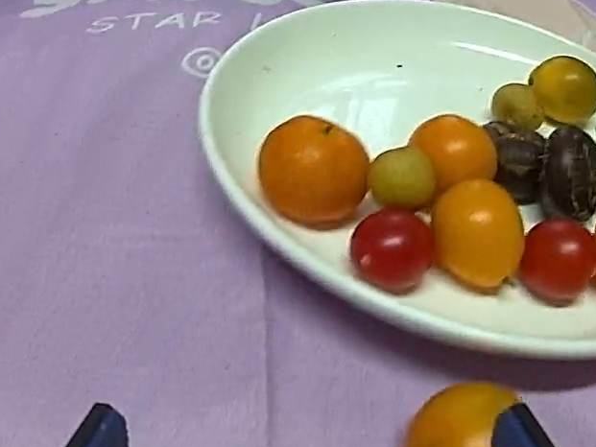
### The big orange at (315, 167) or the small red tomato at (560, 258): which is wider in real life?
big orange

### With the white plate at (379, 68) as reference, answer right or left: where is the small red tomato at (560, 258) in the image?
right

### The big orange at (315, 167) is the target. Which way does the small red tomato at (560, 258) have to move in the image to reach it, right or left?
left

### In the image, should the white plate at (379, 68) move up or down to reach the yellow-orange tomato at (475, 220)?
down

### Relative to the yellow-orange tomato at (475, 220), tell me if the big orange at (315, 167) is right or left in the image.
left

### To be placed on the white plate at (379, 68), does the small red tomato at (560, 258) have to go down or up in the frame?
up

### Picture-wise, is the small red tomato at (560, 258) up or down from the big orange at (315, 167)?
down

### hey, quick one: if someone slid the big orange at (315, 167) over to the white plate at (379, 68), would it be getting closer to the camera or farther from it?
farther

